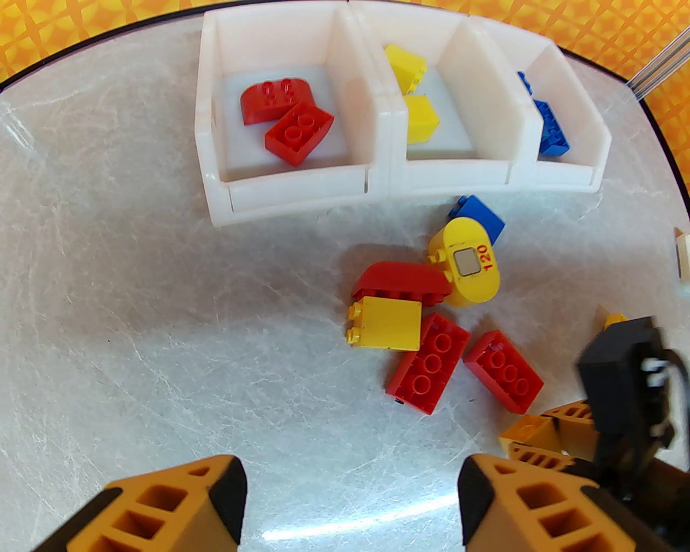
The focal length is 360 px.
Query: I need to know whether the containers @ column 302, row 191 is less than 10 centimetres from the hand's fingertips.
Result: no
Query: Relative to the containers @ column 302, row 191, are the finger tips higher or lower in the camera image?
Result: lower
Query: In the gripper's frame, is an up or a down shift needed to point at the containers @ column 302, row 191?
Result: up
